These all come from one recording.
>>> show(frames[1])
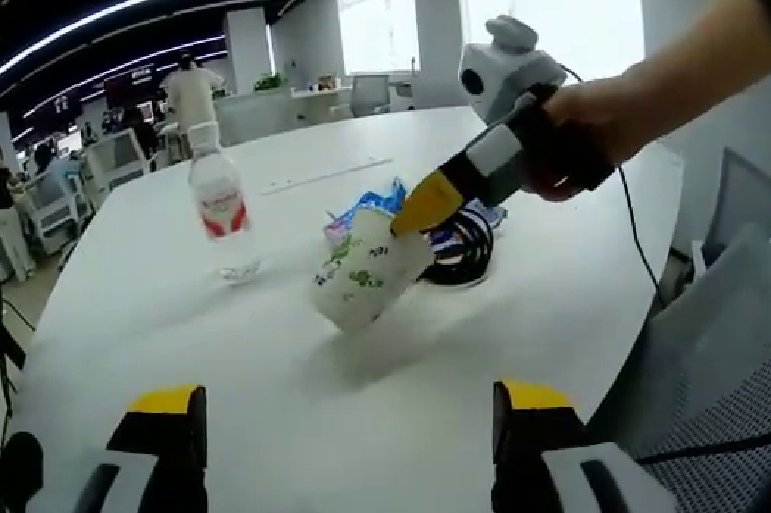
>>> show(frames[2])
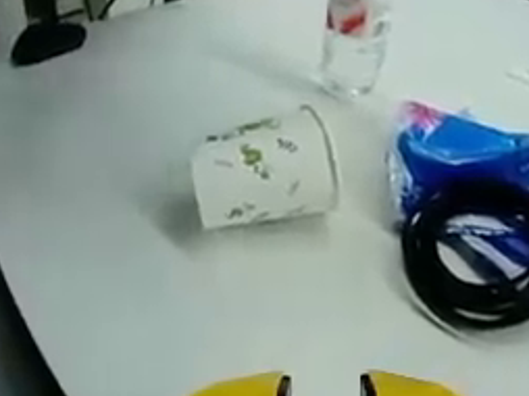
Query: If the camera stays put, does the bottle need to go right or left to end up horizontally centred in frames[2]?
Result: Left
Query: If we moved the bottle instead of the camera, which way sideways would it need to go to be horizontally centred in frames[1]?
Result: Right
